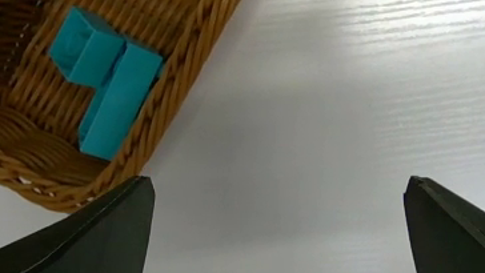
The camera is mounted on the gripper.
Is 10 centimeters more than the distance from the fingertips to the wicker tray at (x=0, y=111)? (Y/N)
N.
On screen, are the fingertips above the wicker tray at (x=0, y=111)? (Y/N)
N.
